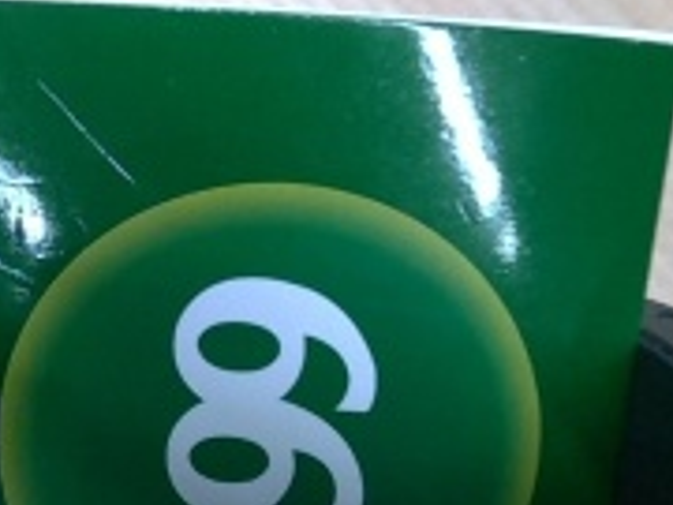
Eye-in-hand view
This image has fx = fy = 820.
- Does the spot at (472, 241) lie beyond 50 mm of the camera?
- Yep.
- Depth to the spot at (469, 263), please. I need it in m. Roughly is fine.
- Roughly 0.08 m.
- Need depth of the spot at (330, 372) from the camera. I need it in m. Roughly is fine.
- Roughly 0.08 m.
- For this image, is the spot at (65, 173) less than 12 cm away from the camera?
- Yep.
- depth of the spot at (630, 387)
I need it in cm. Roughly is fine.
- Roughly 9 cm.
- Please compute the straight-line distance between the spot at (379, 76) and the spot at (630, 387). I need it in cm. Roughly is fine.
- Roughly 4 cm.
